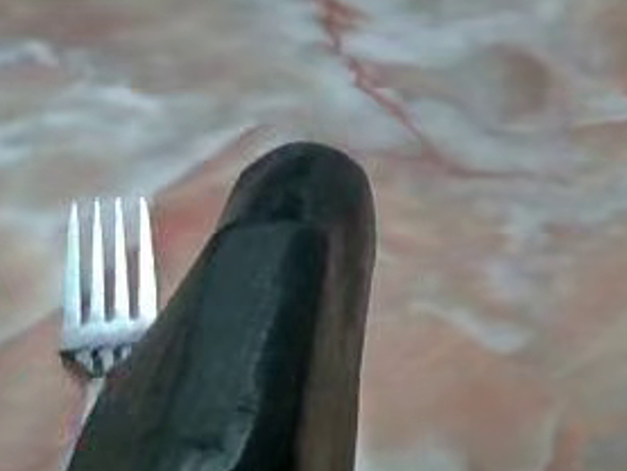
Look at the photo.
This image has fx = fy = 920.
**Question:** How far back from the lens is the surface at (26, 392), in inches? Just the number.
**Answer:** 9.1

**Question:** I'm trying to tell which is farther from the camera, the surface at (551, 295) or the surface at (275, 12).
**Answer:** surface at (275, 12)

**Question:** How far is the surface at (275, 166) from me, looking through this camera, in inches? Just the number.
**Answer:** 3.8

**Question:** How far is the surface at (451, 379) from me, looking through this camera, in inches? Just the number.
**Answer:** 8.9

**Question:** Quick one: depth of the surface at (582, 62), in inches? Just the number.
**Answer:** 14.5

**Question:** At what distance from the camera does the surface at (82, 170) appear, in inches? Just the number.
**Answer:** 12.2

